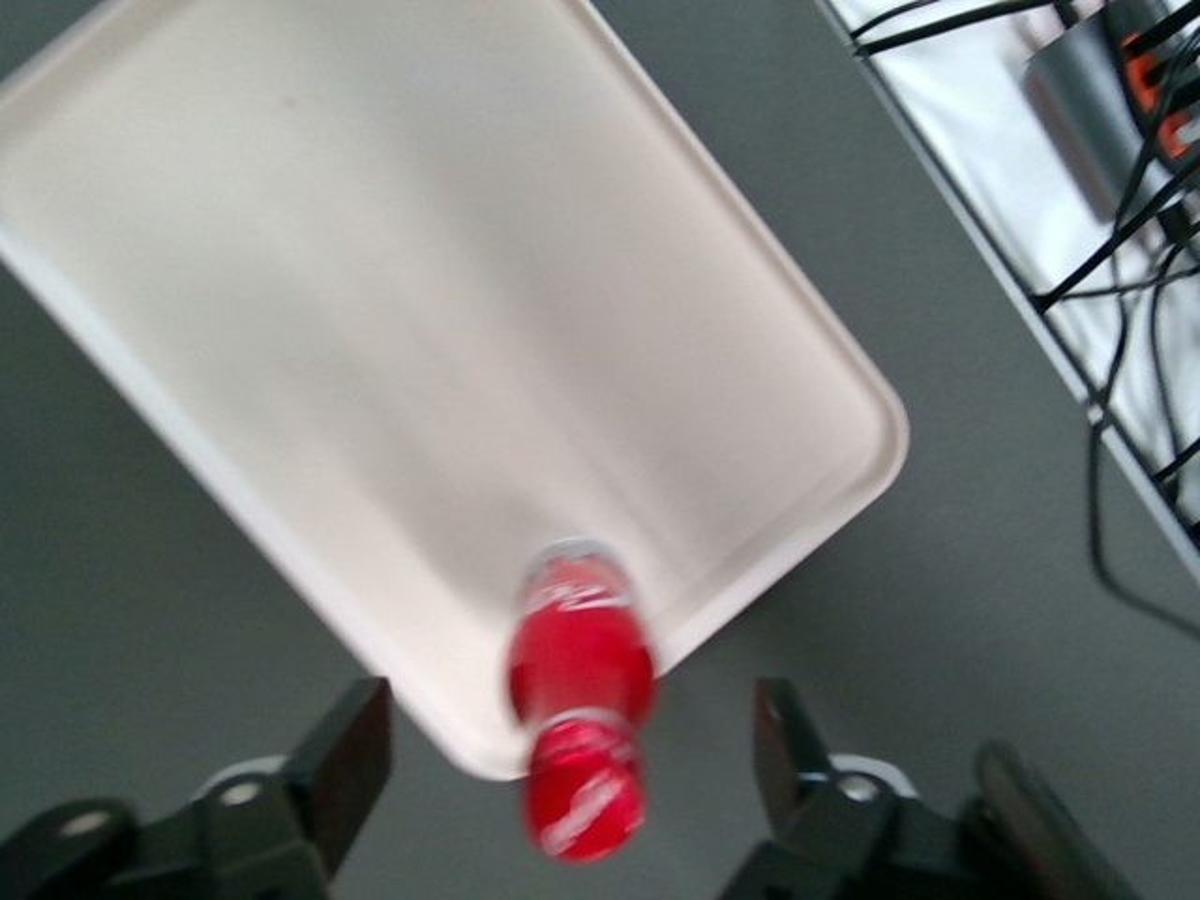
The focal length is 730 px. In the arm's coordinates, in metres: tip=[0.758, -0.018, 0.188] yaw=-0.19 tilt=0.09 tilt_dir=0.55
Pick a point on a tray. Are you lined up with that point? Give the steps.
Tray: pixel (409, 263)
Where the gripper would land: (564, 541)
Offset right in the image ≈ -0.065 m
Offset up in the image ≈ 0.128 m
Image right, in the arm's axes = (cos(yaw), sin(yaw)) = (cos(-0.19), sin(-0.19)) = (0.982, -0.189)
Image up, in the arm's axes = (-sin(yaw), cos(yaw)) = (0.189, 0.982)
Move = offset right × image right + offset up × image up = -0.065 × (0.982, -0.189) + 0.128 × (0.189, 0.982) = (-0.040, 0.138) m
Target = tip + move = (0.758, -0.018) + (-0.040, 0.138) = (0.718, 0.120) m
Distance to move = √((-0.040)² + 0.138²) = 0.144 m
Lined up (within 0.02 m)? 0.144 ≥ 0.02, so no
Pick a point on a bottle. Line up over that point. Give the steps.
Bottle: pixel (582, 664)
Where the gripper would land: (564, 541)
Offset right in the image ≈ 0.006 m
Offset up in the image ≈ -0.018 m
Image right, in the arm's axes = (cos(yaw), sin(yaw)) = (cos(-0.19), sin(-0.19)) = (0.982, -0.189)
Image up, in the arm's axes = (-sin(yaw), cos(yaw)) = (0.189, 0.982)
Move = offset right × image right + offset up × image up = 0.006 × (0.982, -0.189) + (-0.018) × (0.189, 0.982) = (0.002, -0.019) m
Target = tip + move = (0.758, -0.018) + (0.002, -0.019) = (0.760, -0.037) m
Distance to move = √(0.002² + (-0.019)²) = 0.019 m
Lined up already (within 0.02 m)? 0.019 < 0.02, so yes
